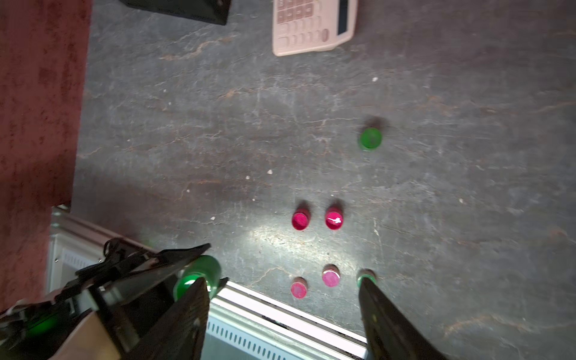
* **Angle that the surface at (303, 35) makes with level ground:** 11°
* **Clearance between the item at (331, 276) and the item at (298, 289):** 1.4 inches
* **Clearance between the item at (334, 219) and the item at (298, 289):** 4.8 inches
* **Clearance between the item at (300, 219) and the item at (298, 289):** 4.0 inches
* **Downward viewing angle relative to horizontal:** 77°
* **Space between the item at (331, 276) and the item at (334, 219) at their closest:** 3.0 inches
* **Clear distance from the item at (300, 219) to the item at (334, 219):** 1.2 inches
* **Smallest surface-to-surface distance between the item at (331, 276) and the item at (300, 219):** 3.3 inches
